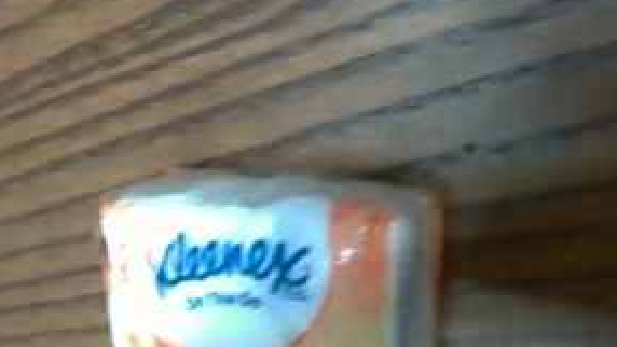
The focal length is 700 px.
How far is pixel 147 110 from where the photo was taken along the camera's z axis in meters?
0.139

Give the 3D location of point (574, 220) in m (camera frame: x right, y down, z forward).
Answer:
(0.041, 0.007, 0.113)

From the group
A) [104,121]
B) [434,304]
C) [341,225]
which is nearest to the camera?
[341,225]

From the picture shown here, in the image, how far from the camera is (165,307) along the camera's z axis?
4.19 inches

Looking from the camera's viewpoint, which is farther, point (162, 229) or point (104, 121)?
point (104, 121)

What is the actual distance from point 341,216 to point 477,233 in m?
0.028

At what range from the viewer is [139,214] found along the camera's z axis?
0.354 feet

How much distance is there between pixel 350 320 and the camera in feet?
0.343

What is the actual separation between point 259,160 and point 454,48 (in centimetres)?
4.0

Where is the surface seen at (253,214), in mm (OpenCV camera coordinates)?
(-8, 6, 102)

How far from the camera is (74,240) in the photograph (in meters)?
0.151

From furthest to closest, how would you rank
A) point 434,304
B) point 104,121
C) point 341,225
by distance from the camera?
point 104,121 > point 434,304 > point 341,225

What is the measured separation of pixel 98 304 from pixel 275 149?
0.057 meters

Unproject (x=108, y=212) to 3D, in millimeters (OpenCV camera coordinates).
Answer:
(-33, 6, 113)

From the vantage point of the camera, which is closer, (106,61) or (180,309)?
(180,309)

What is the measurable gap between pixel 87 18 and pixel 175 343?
7.2cm

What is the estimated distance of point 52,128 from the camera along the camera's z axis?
14.8cm

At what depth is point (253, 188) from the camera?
0.372ft

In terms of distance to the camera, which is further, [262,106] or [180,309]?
[262,106]

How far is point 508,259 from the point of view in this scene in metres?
0.118

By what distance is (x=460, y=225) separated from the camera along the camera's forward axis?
0.120 metres
